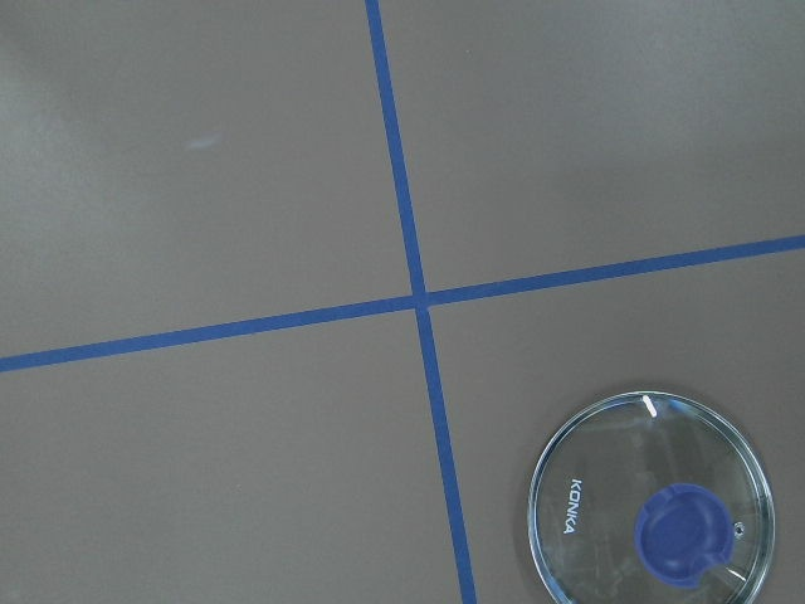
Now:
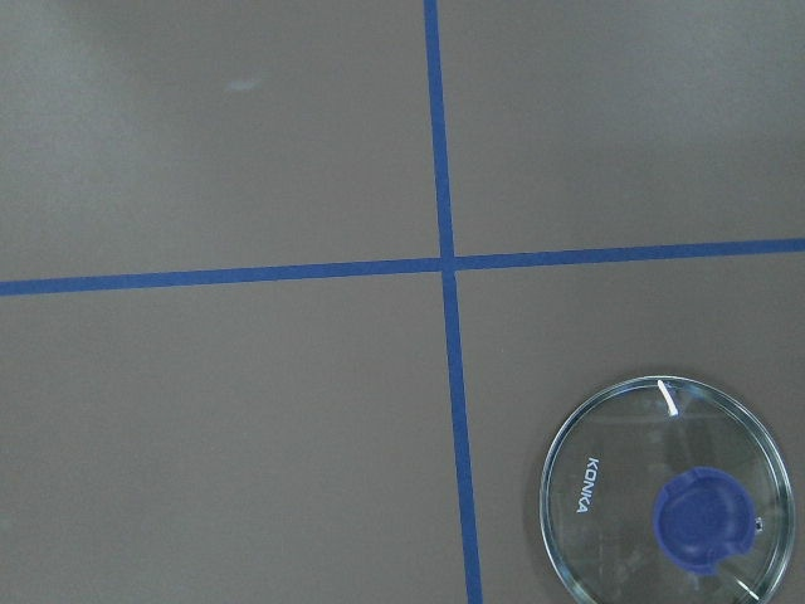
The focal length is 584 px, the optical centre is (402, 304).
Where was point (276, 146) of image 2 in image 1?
[240, 200]
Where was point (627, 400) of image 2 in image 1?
[605, 419]
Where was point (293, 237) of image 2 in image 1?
[266, 289]
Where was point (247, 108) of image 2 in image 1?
[208, 165]
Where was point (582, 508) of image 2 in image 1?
[569, 529]
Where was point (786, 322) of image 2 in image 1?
[755, 326]
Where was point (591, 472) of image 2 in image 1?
[575, 493]
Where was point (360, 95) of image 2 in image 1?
[318, 141]
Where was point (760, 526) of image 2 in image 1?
[741, 530]
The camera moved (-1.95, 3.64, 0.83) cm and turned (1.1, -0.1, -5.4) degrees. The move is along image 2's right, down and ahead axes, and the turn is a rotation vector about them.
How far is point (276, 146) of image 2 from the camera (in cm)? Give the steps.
In image 1: (240, 200)
Lens distortion: small
Corrected for the turn = (240, 200) rotated by (-1.1, 0.1, 5.4) degrees = (252, 197)
Disparity in y = 197 − 146 = 51 px
Pixels from centre = 197 − 304 = -107 px
Depth = (focal length × move down − pixels from centre × move ahead) / disparity = (584 × 3.64 − (-107) × 0.83) / 51 = (2125.76 − (-88.81)) / 51 = 2214.57 / 51 = 43.4 cm
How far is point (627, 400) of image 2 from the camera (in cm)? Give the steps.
In image 1: (605, 419)
Lens distortion: small
Corrected for the turn = (605, 419) rotated by (-1.1, 0.1, 5.4) degrees = (595, 450)
Disparity in y = 450 − 400 = 50 px
Pixels from centre = 450 − 304 = 146 px
Depth = (focal length × move down − pixels from centre × move ahead) / disparity = (584 × 3.64 − 146 × 0.83) / 50 = (2125.76 − 121.18) / 50 = 2004.58 / 50 = 40.1 cm
